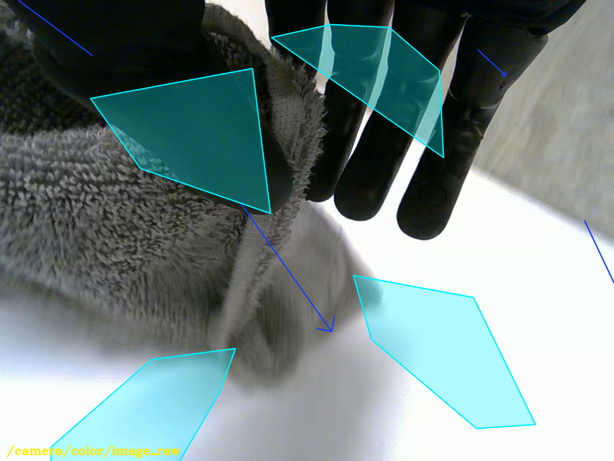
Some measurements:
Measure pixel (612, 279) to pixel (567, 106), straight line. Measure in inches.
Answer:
9.8
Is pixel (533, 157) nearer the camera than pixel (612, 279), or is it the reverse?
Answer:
pixel (612, 279)
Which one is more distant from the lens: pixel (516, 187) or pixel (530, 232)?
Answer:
pixel (516, 187)
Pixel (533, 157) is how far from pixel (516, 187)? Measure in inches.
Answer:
2.1
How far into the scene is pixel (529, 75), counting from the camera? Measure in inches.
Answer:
21.9
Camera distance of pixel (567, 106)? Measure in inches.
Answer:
20.9
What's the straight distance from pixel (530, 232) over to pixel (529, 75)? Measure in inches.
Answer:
9.6
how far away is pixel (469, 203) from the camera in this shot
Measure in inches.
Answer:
20.3
